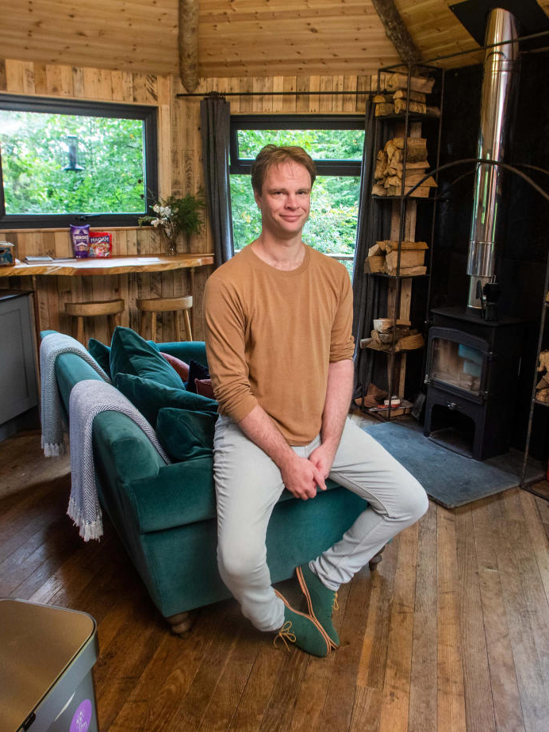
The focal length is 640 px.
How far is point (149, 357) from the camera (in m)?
2.602
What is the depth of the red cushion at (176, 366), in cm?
289.5
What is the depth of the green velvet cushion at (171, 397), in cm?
223.4
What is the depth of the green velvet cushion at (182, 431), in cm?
209.2
